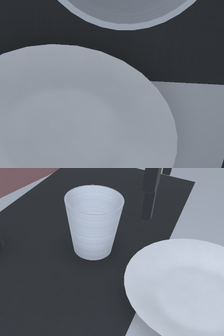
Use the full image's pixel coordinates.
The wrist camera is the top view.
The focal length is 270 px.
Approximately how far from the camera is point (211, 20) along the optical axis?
228 millimetres

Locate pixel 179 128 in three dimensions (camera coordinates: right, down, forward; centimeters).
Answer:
(7.0, 4.6, 27.3)

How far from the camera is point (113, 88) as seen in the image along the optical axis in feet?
0.77

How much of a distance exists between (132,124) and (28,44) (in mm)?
121

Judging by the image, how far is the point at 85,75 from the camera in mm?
228

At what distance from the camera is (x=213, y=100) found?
0.859 ft

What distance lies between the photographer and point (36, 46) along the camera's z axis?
20.2 centimetres

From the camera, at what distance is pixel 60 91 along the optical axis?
0.789ft

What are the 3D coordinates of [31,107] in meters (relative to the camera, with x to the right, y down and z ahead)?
(-0.076, 0.022, 0.245)

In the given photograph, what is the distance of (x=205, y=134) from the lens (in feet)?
0.91

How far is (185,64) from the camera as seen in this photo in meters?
0.24

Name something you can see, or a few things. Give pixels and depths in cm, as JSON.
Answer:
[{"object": "plate", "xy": [61, 136], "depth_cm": 26.1}]
